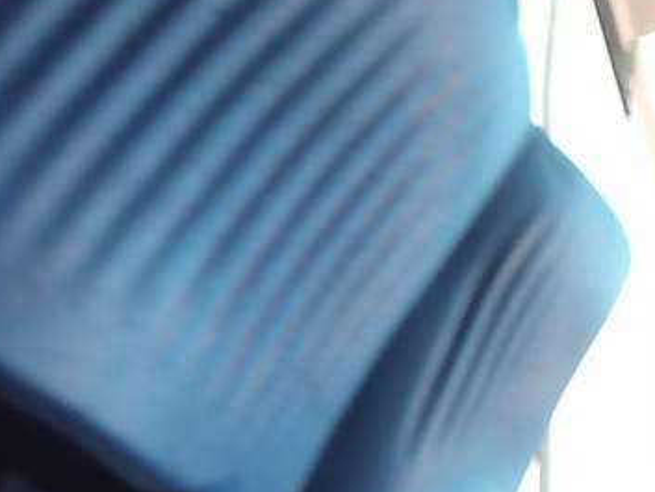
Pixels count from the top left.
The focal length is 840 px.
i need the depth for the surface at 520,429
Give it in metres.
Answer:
I'd say 0.205 m.
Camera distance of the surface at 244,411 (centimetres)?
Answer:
About 11.6 cm.
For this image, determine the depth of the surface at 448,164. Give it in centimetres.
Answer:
Close to 13.5 cm.
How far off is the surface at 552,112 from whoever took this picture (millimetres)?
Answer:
I'd estimate 446 mm.
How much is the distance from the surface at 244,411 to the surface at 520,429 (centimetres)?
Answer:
Approximately 10.9 cm.
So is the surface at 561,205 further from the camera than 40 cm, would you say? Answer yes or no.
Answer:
no
